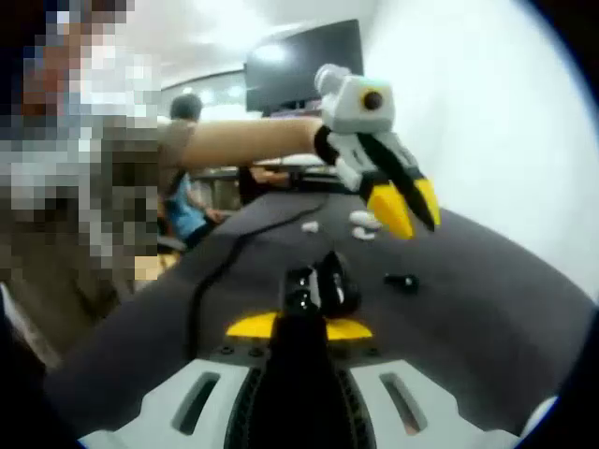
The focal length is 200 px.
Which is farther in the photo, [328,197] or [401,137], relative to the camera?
[401,137]

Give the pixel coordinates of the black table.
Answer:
(505,309)

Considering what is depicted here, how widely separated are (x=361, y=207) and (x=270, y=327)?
0.475 metres

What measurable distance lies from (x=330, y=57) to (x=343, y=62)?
0.198 ft

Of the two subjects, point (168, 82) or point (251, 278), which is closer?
point (251, 278)

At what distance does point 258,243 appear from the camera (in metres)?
0.250

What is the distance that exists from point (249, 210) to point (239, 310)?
1.052 feet

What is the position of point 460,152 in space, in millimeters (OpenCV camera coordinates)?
(601, -279, 526)

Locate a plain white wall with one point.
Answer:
[487,112]

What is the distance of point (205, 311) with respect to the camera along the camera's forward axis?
122mm

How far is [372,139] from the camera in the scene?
19.9 cm

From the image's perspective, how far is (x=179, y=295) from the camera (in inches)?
5.29

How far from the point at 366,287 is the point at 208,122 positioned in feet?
1.029

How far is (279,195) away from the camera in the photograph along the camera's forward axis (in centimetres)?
66.3

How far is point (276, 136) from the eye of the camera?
25.7 cm

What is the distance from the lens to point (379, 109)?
0.169 meters

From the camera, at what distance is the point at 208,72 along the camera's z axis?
2.282m

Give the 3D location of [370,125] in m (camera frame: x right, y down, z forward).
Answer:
(0.076, -0.109, 0.187)

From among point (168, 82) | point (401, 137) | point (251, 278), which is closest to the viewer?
point (251, 278)

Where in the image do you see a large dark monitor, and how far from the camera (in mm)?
(304, 64), 627 mm
